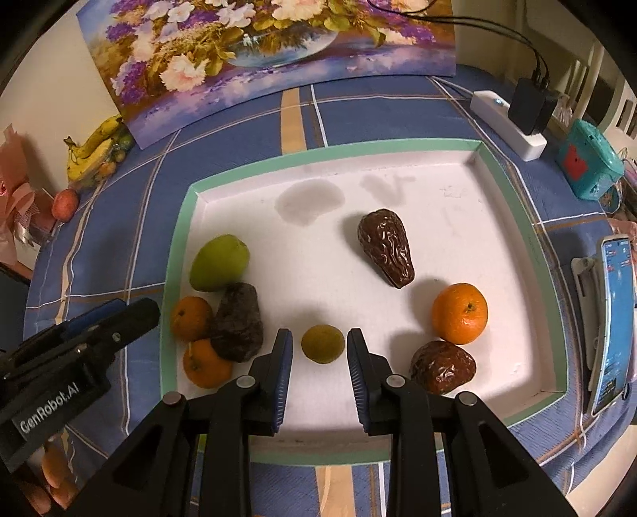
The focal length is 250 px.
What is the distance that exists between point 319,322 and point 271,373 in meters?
0.09

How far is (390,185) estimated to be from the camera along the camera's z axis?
0.651ft

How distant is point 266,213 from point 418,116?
215 mm

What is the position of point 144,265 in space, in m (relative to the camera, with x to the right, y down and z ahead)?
(-0.193, -0.009, 0.222)

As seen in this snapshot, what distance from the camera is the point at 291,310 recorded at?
17.4cm

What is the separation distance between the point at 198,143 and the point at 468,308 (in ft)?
1.20

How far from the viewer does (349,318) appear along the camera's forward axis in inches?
6.48

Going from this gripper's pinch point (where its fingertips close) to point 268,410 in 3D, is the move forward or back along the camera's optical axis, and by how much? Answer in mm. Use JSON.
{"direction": "back", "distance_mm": 61}

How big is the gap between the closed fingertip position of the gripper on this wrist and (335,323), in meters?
0.04

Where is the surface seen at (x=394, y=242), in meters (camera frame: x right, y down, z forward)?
(0.049, -0.019, 0.151)

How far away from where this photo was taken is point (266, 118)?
0.27 metres

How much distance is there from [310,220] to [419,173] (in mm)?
112

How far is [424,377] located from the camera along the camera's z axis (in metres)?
0.12

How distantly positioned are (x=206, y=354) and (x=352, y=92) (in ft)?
1.14

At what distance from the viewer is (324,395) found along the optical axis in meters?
0.15

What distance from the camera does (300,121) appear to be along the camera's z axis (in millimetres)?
248

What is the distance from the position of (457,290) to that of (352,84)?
325mm

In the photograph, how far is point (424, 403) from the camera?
0.06 meters

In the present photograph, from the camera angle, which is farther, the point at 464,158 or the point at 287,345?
the point at 464,158

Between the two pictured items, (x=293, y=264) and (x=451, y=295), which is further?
(x=293, y=264)

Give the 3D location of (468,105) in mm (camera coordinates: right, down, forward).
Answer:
(215, -238, 235)

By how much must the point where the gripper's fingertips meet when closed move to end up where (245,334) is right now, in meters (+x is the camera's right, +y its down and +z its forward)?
(-0.046, 0.002, 0.015)

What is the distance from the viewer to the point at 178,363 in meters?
0.16

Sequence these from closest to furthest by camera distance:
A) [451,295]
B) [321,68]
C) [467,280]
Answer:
[451,295]
[467,280]
[321,68]

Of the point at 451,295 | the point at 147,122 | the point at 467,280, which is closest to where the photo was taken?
the point at 451,295

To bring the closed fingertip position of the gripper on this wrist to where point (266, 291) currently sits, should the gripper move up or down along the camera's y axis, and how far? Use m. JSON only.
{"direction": "up", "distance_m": 0.022}

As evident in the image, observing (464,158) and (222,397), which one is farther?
(464,158)
